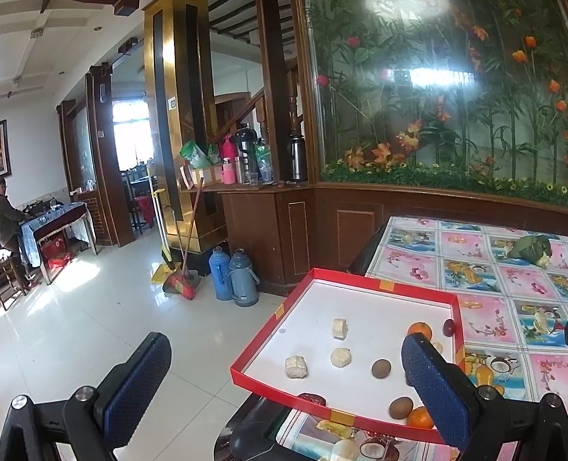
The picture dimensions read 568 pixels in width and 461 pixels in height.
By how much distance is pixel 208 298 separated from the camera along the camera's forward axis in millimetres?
1923

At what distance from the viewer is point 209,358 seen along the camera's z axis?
4.395ft

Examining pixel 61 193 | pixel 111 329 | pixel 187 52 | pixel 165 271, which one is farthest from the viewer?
pixel 61 193

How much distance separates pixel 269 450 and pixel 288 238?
154.3 centimetres

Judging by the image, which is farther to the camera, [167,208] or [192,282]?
[167,208]

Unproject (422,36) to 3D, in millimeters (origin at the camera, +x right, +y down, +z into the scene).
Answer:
(756, -1104, 1108)

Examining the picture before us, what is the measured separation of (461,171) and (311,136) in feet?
2.957

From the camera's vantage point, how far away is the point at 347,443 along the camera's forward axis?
208 millimetres

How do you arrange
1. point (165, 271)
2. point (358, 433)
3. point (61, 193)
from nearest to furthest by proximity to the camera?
point (358, 433), point (165, 271), point (61, 193)

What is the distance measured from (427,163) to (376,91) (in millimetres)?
500

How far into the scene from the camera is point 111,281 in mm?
2308

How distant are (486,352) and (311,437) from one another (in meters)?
0.274

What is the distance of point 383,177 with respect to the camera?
149.5 centimetres

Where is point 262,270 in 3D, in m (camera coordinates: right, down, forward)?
(-0.148, 0.269, 1.868)

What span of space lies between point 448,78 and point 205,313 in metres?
2.080

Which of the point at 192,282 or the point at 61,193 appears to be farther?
the point at 61,193

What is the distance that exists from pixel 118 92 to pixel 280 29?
3604mm

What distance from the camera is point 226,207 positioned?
183.1cm

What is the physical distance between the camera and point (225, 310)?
1.770 meters

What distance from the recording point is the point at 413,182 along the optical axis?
1.421 meters

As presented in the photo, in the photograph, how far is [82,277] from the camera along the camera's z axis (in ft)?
8.100

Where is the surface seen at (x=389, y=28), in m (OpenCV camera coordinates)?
(0.588, -1.167, 1.176)

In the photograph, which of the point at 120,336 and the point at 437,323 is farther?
the point at 120,336
